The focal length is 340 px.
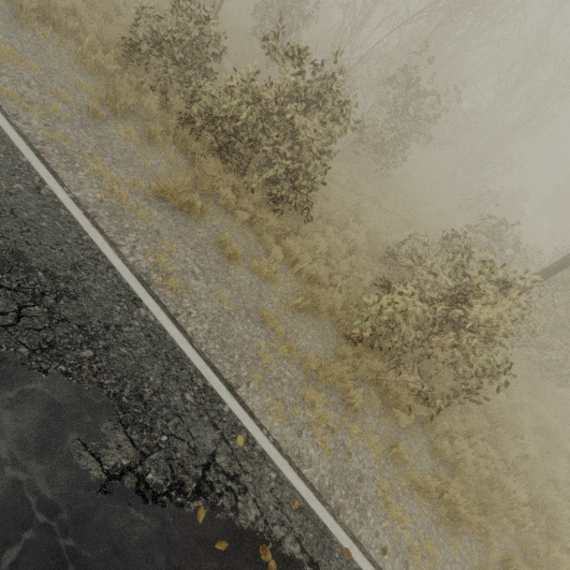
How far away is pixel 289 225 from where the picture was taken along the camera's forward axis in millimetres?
9060

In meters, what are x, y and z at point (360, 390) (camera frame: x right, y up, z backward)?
(1.43, -2.04, -6.54)

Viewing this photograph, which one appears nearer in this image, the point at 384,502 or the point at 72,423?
the point at 72,423

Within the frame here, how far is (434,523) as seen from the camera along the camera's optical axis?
5.85 metres

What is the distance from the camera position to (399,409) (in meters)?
6.55

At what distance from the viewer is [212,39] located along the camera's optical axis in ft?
29.8

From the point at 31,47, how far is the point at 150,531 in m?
9.57

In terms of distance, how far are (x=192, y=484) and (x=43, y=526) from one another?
146 cm

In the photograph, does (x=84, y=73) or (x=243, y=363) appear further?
(x=84, y=73)

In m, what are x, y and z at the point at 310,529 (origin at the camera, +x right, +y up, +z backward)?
(0.33, -3.23, -4.33)

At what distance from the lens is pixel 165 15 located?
352 inches

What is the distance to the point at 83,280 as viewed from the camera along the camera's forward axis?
461 centimetres

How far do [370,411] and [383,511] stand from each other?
170cm

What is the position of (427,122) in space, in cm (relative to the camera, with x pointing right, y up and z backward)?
(576, 652, -1476)

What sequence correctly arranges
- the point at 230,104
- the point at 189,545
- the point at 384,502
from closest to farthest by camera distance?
the point at 189,545 < the point at 384,502 < the point at 230,104

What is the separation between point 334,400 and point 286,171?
4.85 metres

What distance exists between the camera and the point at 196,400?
4.50 metres

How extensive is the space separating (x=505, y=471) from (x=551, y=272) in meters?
4.97

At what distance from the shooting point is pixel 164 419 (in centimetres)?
408

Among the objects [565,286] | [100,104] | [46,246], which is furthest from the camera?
[565,286]

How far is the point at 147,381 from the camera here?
4.25 m

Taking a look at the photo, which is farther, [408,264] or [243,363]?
[408,264]

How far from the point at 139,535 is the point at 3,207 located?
4483mm
